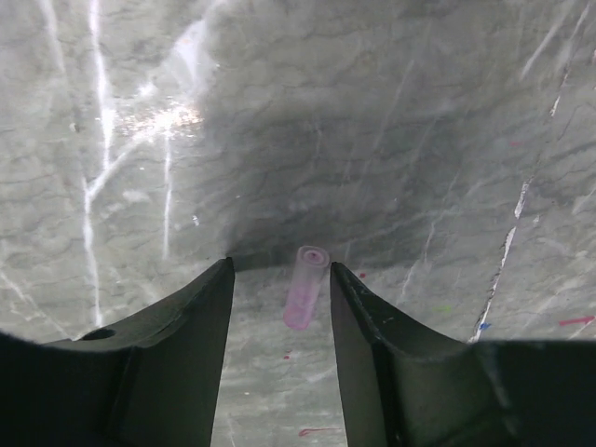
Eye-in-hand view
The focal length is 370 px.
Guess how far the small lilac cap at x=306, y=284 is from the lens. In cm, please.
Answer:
16 cm
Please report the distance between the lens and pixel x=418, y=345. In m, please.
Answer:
0.07 m
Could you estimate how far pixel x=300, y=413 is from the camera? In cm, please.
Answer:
22 cm
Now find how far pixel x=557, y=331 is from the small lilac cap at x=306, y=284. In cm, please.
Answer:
13 cm
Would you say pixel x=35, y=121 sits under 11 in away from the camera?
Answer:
yep
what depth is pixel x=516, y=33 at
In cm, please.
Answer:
10 cm
